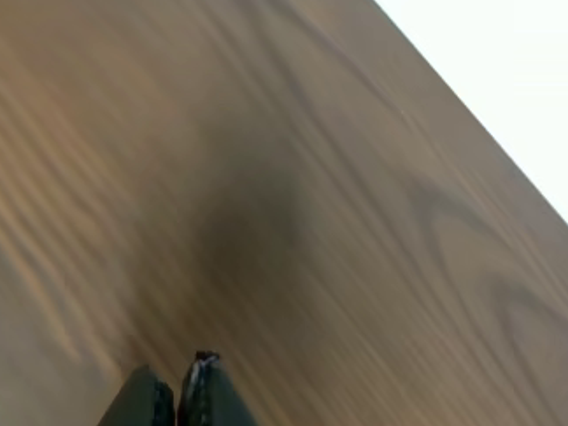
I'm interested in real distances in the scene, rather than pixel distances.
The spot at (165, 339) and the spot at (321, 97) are 8.0 in apart.
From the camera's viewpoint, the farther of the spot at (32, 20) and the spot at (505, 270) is the spot at (505, 270).
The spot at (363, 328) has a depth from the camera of 14.2 in.
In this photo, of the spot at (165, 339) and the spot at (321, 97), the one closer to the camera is the spot at (165, 339).
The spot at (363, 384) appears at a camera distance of 13.7 in.
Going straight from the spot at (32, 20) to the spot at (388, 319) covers 11.2 in.
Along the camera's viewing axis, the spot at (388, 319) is 14.6 in out.
